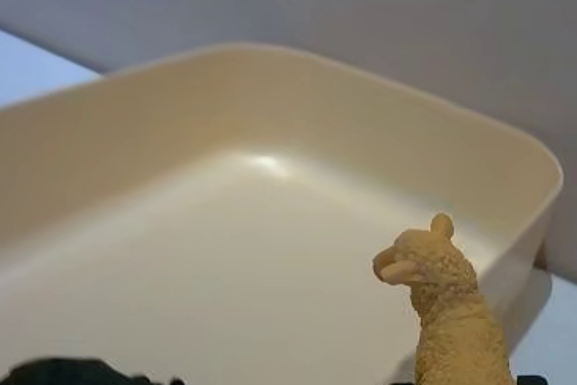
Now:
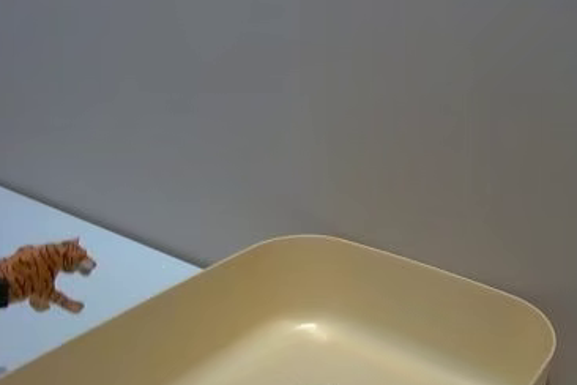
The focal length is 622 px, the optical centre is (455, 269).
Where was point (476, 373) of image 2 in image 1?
[461, 222]
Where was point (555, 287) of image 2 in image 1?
[565, 120]
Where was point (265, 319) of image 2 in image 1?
[214, 148]
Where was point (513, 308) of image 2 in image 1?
[511, 142]
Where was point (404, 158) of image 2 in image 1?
out of view
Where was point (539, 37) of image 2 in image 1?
out of view
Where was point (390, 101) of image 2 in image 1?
out of view
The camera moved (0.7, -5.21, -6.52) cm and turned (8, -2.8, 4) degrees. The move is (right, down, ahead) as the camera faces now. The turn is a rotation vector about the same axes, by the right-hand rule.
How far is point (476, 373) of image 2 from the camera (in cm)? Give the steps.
Same point in image 1: (461, 222)
Lens distortion: small
Without the rotation = (461, 222) rotated by (-8, 2.8, -4) degrees = (491, 308)
Parallax in y = 308 - 373 = -65 px
Pixels from centre = 308 - 269 = 39 px
Depth = (focal length * move down - pixels from centre * move ahead) / parallax = (622 * (-5.21) - 39 * (-6.52)) / (-65) = (-3240.62 - (-254.28)) / (-65) = -2986.34 / (-65) = 45.9 cm
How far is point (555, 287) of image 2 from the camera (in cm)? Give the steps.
Same point in image 1: (565, 120)
Lens distortion: small
Without the rotation = (565, 120) rotated by (-8, 2.8, -4) degrees = (586, 200)
Parallax in y = 200 - 287 = -87 px
Pixels from centre = 200 - 269 = -69 px
Depth = (focal length * move down - pixels from centre * move ahead) / parallax = (622 * (-5.21) - (-69) * (-6.52)) / (-87) = (-3240.62 - 449.88) / (-87) = -3690.5 / (-87) = 42.4 cm
